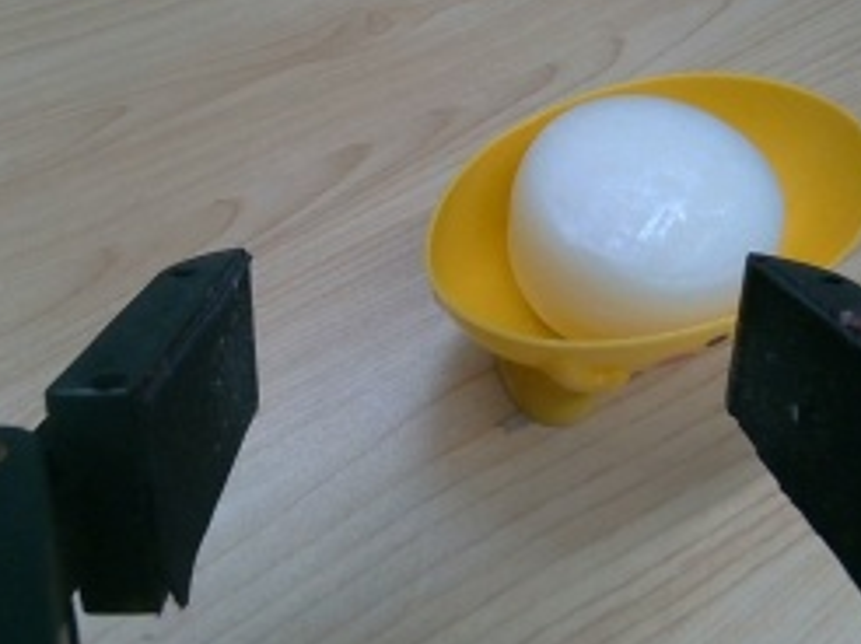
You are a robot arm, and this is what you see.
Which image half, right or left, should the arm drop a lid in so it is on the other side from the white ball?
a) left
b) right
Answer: a
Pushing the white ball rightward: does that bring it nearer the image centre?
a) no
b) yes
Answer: a
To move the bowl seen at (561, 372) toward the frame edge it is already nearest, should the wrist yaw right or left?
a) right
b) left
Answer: b
